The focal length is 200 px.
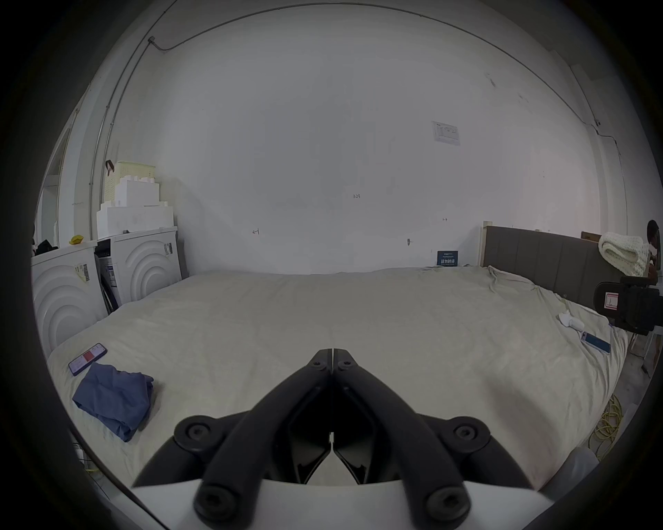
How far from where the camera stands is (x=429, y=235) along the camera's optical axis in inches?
46.59

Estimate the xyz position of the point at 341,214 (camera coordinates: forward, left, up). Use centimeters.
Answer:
(116.0, -5.6, 31.1)

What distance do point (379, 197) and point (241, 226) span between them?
2.956 ft

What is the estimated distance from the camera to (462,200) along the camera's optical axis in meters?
1.123

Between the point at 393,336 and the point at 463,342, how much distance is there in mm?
196

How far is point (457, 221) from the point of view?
1.157m

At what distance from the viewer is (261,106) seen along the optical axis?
98.1 cm

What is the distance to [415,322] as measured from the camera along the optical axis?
21.64 inches

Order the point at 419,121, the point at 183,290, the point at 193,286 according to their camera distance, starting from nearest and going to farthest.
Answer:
the point at 183,290
the point at 193,286
the point at 419,121

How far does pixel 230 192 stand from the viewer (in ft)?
3.690

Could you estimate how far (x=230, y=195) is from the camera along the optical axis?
3.707ft

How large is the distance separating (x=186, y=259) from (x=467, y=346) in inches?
66.77

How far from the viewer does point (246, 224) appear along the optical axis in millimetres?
1174

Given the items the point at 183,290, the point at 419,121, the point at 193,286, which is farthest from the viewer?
the point at 419,121

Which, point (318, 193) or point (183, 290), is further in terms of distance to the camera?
point (318, 193)

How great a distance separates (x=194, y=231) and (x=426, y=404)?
1.563 metres

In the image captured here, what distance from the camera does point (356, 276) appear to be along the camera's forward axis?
1069 millimetres

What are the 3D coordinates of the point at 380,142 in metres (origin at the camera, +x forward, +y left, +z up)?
(1.053, -0.304, 0.778)

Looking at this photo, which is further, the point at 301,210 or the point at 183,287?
the point at 301,210

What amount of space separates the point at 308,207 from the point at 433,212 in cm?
81.1

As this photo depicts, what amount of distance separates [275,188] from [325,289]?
2.348ft

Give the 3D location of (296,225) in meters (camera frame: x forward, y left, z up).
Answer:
(1.176, 0.222, 0.246)

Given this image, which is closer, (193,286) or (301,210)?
(193,286)
